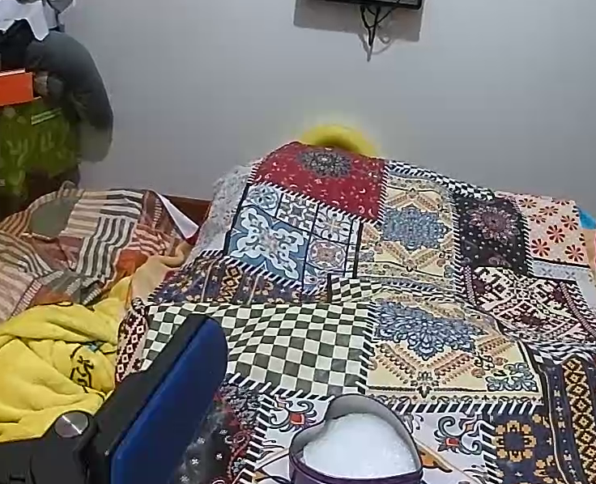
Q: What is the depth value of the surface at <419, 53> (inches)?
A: Approximately 58.3 in.
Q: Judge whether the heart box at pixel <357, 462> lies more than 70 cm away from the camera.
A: No.
